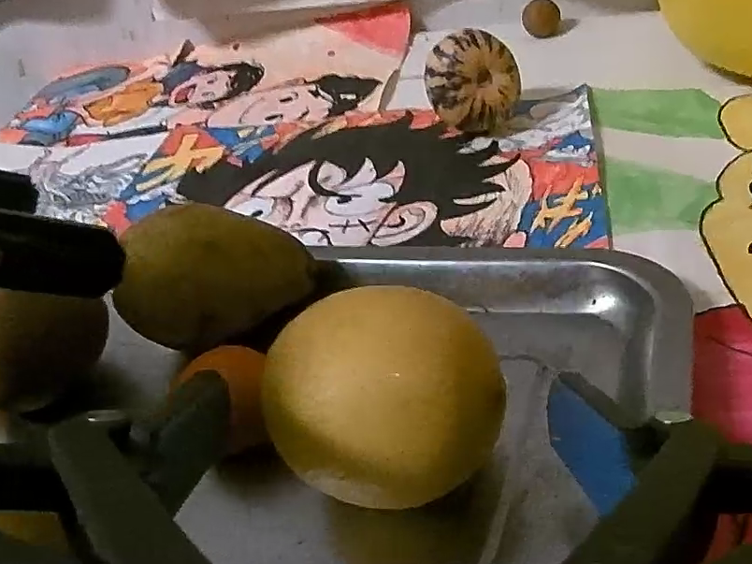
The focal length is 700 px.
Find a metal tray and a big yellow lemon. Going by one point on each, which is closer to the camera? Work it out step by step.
Metal tray: pixel (612, 316), depth ≈ 21.4 cm
Big yellow lemon: pixel (383, 388), depth ≈ 14.6 cm
Compare the depths: 14.6 < 21.4
Closer to the camera: big yellow lemon
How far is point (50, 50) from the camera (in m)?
0.622
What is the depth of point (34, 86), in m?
0.649
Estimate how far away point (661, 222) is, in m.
0.260
